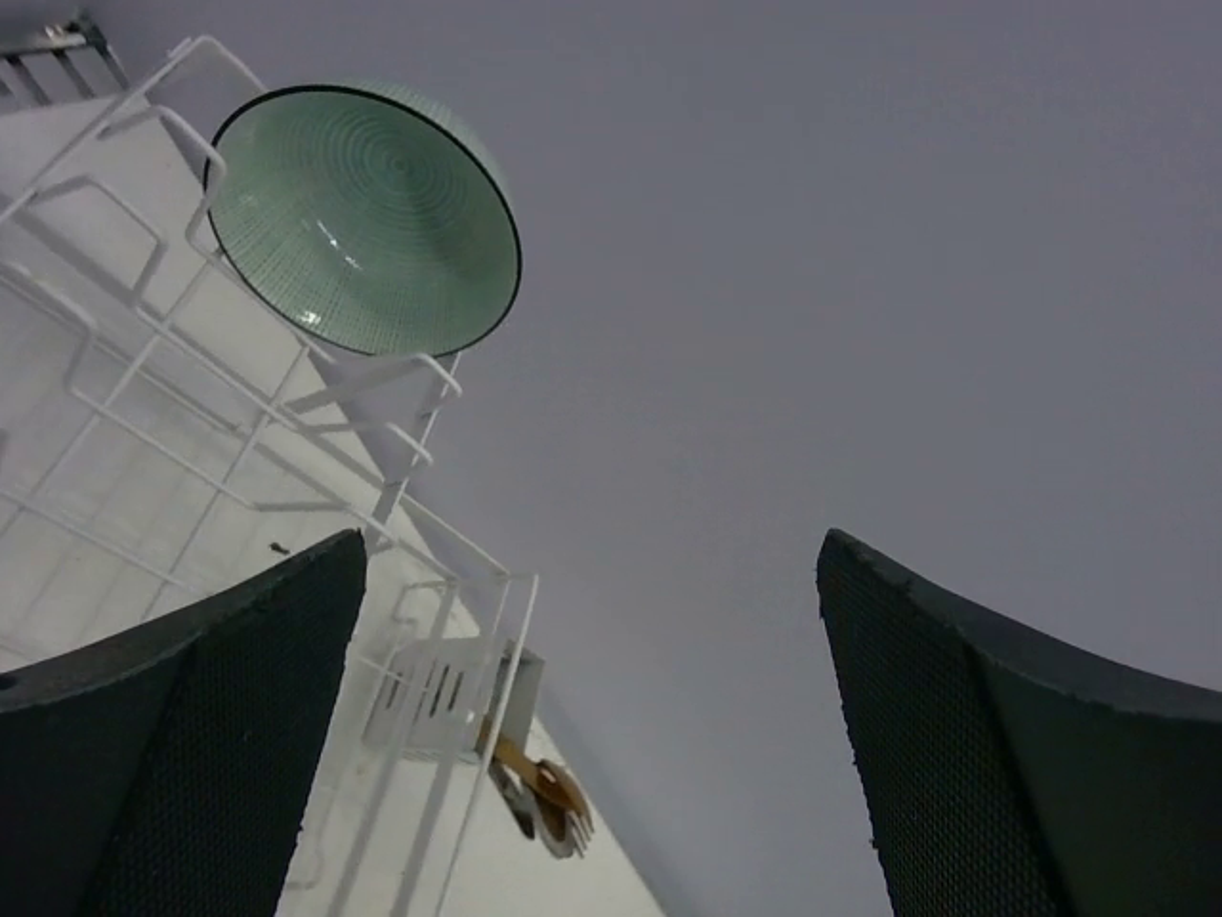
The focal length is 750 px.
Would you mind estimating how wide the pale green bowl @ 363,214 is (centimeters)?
10.1
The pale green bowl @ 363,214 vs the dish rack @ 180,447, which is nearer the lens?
pale green bowl
